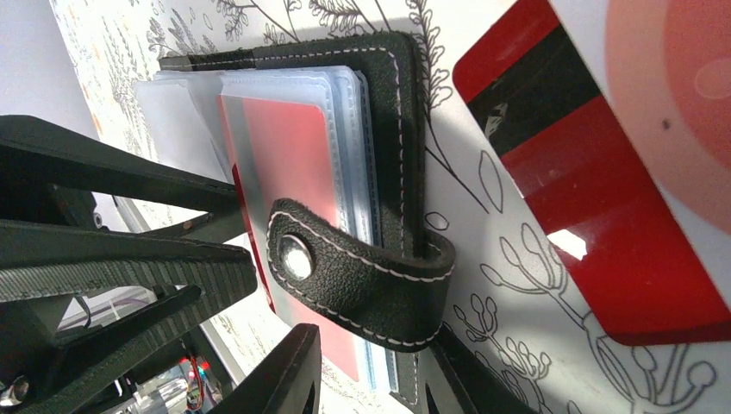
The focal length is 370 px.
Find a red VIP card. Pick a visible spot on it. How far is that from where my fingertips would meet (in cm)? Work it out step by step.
Where the fingertips would meet: pixel (374, 342), depth ≈ 9.5 cm
Red VIP card: pixel (524, 81), depth ≈ 5.6 cm
Ahead = object depth - fingertip depth = 5.6 - 9.5 = -3.9 cm
Right of the fingertips ≈ 2.2 cm
Down from the fingertips ≈ -5.3 cm
Distance = sqrt(ahead^2 + right^2 + down^2) = sqrt((-3.9)^2 + 2.2^2 + (-5.3)^2) = 6.9 cm
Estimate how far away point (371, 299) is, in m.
0.071
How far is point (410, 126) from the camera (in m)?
0.073
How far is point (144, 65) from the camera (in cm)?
20.9
